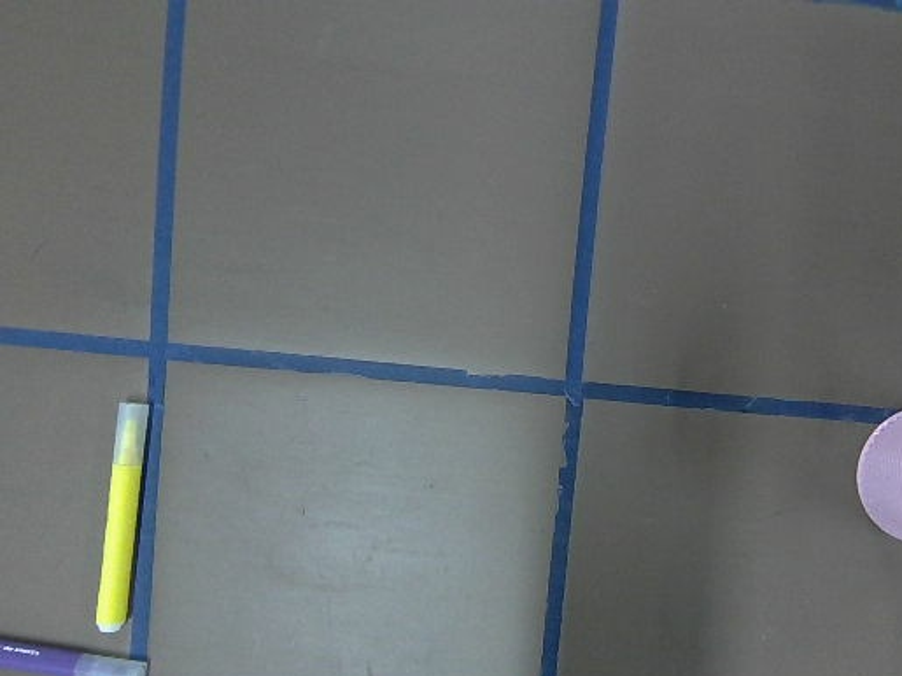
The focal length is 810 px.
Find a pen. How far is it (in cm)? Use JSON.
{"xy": [114, 587], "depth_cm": 46.4}
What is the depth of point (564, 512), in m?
0.480
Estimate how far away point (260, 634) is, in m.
0.478
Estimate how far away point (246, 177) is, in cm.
45.7
